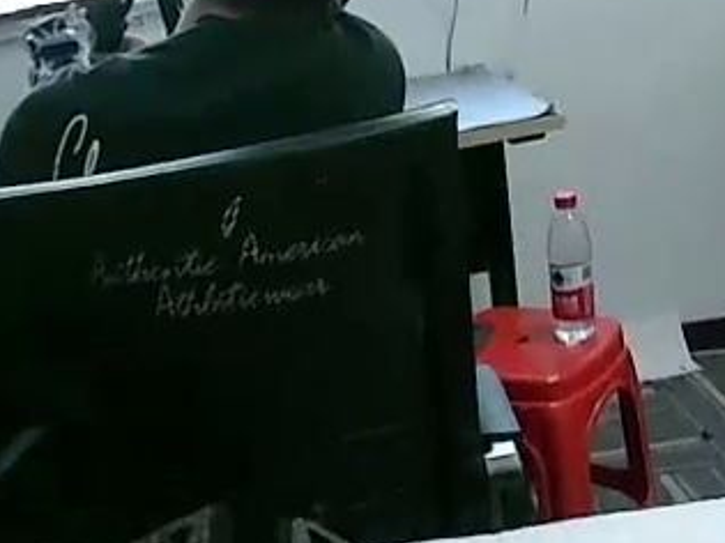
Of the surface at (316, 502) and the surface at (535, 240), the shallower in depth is the surface at (316, 502).
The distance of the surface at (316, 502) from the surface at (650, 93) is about 1.74 m.
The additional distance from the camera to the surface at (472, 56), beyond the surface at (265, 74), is 1.39 m.
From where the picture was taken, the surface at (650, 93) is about 2.37 m away.
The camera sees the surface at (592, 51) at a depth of 2.33 m.
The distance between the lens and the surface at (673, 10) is 2.32 m.
